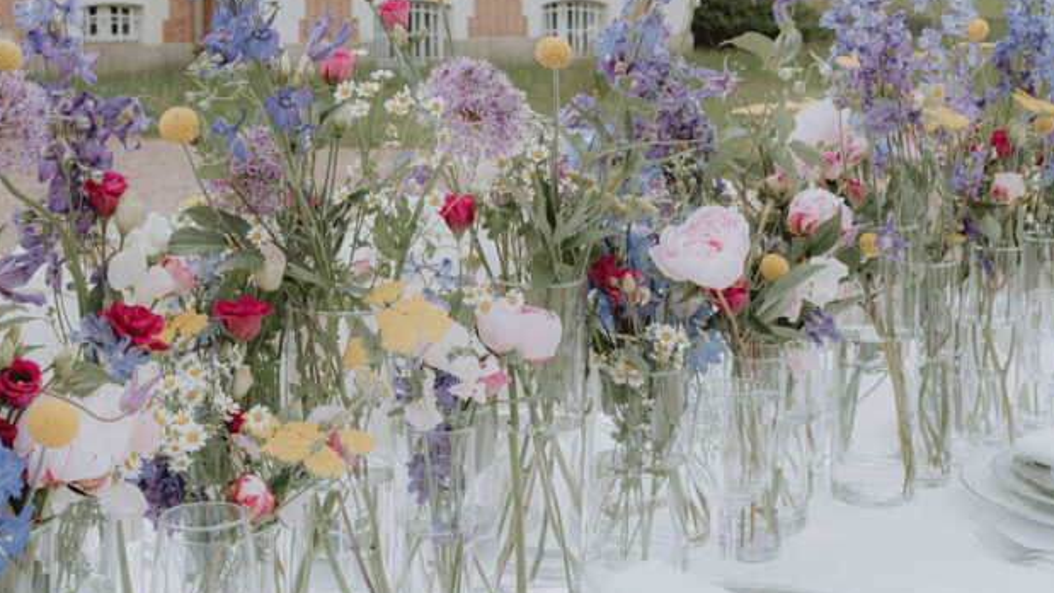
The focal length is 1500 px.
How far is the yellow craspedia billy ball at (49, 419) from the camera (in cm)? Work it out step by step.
Edges: (24, 422), (80, 422)
True size ~ 3.0 cm
Apparent size = 80 - 24 = 56 px
Distance from the camera = focal length * true size / apparent size = 1500 * 3.0 / 56 = 80.4 cm
